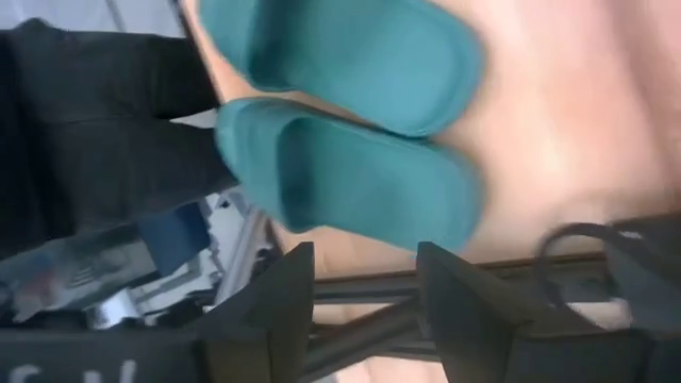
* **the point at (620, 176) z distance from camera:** 0.19 m
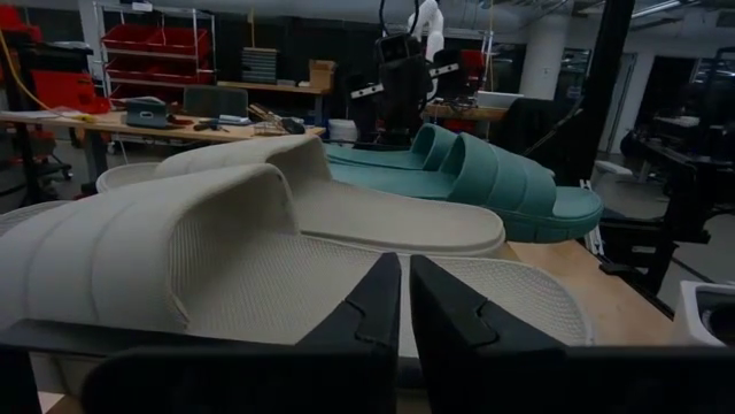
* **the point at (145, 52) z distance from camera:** 4.46 m
